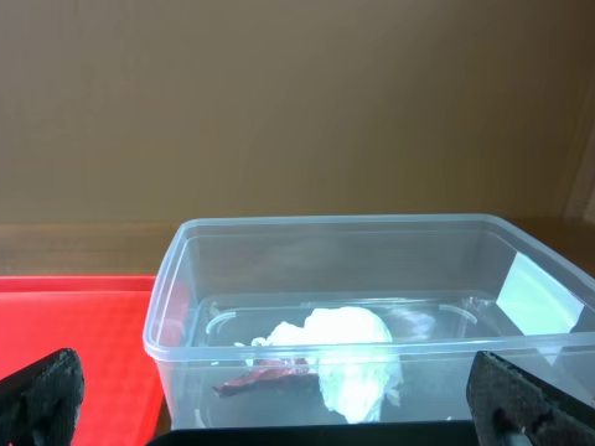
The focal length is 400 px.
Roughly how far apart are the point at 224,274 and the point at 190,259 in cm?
4.6

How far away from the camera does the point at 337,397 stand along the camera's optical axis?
0.998 feet

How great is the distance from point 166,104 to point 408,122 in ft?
1.137

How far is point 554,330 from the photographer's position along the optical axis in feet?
1.092

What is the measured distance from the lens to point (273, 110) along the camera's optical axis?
56.9cm

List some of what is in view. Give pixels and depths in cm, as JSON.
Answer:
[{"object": "tub", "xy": [379, 229], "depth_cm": 40.4}]

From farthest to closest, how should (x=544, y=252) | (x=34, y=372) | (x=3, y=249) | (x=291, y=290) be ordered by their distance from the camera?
(x=3, y=249)
(x=291, y=290)
(x=544, y=252)
(x=34, y=372)

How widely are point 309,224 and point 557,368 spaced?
8.66 inches

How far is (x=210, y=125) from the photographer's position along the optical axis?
568 mm

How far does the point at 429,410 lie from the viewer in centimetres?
26.1

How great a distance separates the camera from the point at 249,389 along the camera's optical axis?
0.241 metres

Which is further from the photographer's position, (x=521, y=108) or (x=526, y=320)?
(x=521, y=108)

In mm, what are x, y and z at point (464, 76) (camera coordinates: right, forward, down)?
(233, 574, -206)

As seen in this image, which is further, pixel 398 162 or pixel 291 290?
pixel 398 162

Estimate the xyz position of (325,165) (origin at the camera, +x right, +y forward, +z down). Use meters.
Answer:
(0.041, 0.610, -0.087)

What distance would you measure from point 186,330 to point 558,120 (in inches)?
23.87

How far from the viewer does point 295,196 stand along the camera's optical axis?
62.6cm

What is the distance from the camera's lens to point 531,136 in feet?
2.041
